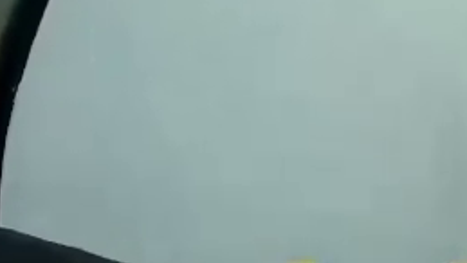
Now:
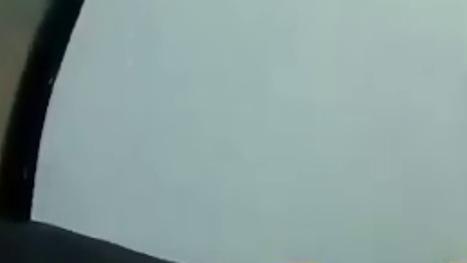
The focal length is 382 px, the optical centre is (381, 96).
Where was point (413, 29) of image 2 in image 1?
[371, 30]
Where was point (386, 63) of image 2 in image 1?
[343, 64]
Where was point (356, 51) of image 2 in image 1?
[313, 52]
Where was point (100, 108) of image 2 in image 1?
[63, 113]
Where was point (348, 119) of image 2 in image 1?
[306, 120]
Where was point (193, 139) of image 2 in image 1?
[154, 142]
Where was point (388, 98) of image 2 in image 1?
[345, 98]
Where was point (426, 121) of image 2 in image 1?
[384, 121]
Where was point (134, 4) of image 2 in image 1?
[96, 8]
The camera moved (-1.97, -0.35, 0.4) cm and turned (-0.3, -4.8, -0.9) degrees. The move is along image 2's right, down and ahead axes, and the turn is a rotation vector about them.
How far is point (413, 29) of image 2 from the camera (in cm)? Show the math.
Same point in image 1: (371, 30)
Lens distortion: small
With the camera's turn undone = (371, 30) rotated by (0.3, 4.8, 0.9) degrees = (404, 28)
Parallax in x = 404 - 413 = -9 px, too small to triangulate
Estimated depth ~ 76.5 cm
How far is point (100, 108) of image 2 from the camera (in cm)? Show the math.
Same point in image 1: (63, 113)
Lens distortion: too large to triangulate
Estimated depth ~ 55.7 cm
